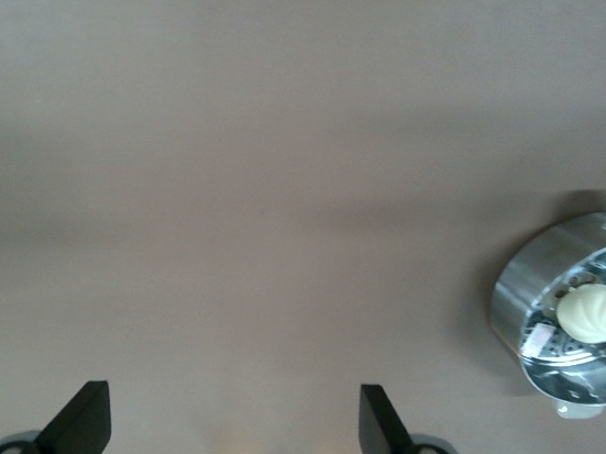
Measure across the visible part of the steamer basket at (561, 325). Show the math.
True span ≈ 22.2 cm
Edge pixels: (553, 227), (553, 397)
Span in pixels = 397 - 227 = 170 px
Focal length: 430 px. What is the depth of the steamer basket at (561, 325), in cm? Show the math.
Depth = focal length × true span / span in pixels = 430 × 22.2 / 170 = 56.2 cm
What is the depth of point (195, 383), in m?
0.63
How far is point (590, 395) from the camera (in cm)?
55.7
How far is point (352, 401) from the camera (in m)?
0.64
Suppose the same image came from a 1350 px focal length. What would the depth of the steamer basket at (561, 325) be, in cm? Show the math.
Depth = focal length × true span / span in pixels = 1350 × 22.2 / 170 = 176.3 cm
